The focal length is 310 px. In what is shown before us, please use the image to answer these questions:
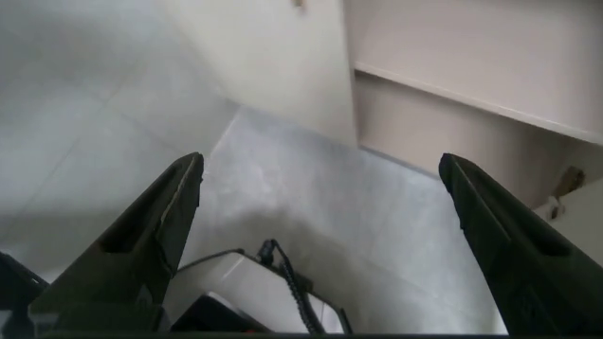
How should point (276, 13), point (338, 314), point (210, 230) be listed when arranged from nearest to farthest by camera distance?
point (276, 13) < point (338, 314) < point (210, 230)

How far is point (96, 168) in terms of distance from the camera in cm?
66.0

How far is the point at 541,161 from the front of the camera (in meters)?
0.64

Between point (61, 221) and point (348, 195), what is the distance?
2.167ft

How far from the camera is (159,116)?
28.94 inches

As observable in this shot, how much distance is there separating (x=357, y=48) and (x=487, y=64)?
194mm

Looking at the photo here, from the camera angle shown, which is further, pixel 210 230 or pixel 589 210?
pixel 210 230

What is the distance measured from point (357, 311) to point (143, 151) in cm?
64.6

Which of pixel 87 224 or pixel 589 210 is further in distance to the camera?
pixel 87 224

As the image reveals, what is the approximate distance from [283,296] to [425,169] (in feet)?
1.43

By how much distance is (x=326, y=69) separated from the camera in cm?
45.3

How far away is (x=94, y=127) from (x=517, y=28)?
760 millimetres

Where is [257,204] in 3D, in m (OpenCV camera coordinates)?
(-0.128, 0.102, 0.914)

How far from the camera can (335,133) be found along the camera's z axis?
0.67 metres

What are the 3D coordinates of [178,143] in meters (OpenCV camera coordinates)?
(-0.325, -0.069, 0.824)

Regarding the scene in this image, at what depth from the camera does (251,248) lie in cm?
88.3

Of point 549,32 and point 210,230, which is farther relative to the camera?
point 210,230

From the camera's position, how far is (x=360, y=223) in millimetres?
811

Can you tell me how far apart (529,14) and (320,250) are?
2.107ft

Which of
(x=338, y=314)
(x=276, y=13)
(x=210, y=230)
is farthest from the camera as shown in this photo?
(x=210, y=230)

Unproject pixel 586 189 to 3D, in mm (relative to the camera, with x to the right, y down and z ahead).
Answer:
(431, 31, 468)

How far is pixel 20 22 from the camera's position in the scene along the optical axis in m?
0.46

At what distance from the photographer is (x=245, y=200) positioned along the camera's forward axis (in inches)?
36.54
